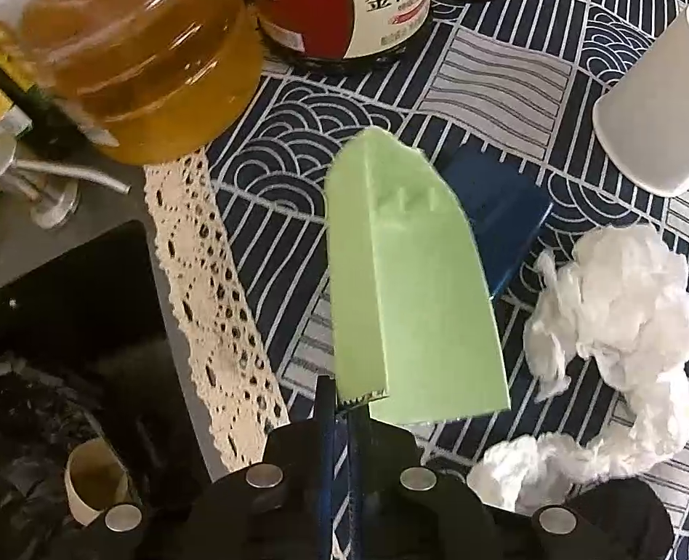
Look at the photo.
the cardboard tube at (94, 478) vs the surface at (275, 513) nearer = the surface at (275, 513)
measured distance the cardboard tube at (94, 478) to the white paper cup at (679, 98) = 47.4 centimetres
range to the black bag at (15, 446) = 32.3 centimetres
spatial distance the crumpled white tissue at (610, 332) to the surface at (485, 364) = 5.6 centimetres
